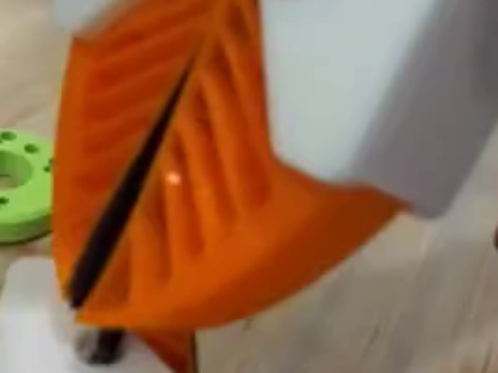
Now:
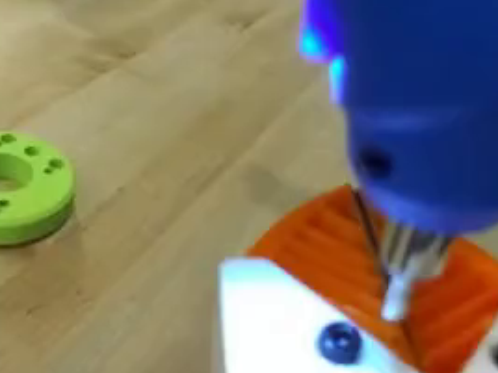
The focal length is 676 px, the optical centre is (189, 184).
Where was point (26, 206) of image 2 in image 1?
[26, 204]
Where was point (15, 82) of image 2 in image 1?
[15, 80]
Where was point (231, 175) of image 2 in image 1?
hidden
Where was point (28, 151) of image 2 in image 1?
[28, 148]
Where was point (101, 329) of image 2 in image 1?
hidden
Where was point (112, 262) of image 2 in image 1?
hidden
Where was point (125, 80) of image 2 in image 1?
hidden
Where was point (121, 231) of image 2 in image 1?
hidden
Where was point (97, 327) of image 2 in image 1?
hidden
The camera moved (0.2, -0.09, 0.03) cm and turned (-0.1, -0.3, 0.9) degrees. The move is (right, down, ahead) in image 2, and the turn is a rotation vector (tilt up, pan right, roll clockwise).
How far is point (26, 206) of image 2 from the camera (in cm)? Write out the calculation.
In image 1: (26, 204)
Lens distortion: small
With the camera's turn undone = (26, 204) rotated by (0.1, 0.3, -0.9) degrees = (30, 205)
Shift in x = 30 - 26 = 4 px, too small to triangulate
Depth ≈ 38.0 cm
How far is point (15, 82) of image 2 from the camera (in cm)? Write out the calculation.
In image 1: (15, 80)
Lens distortion: small
With the camera's turn undone = (15, 80) rotated by (0.1, 0.3, -0.9) degrees = (17, 82)
Shift in x = 17 - 15 = 2 px, too small to triangulate
Depth ≈ 51.7 cm
